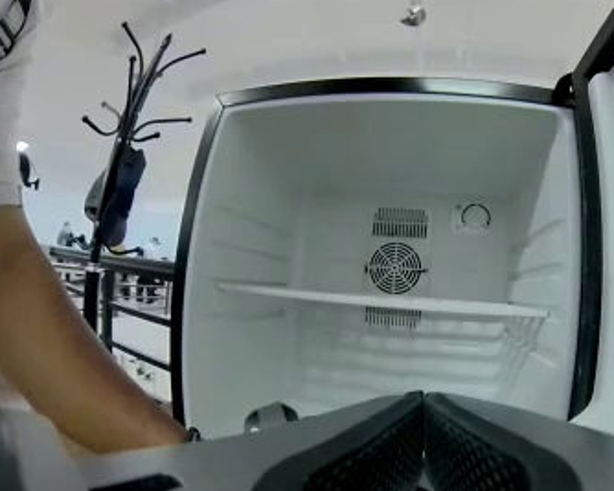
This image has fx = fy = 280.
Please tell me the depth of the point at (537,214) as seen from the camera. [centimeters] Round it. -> 23 centimeters
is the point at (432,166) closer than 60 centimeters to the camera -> Yes
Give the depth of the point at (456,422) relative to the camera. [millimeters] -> 70 millimeters
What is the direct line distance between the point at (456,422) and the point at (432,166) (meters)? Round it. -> 0.34 meters
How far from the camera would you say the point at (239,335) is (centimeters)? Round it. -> 39 centimeters
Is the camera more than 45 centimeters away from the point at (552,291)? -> No
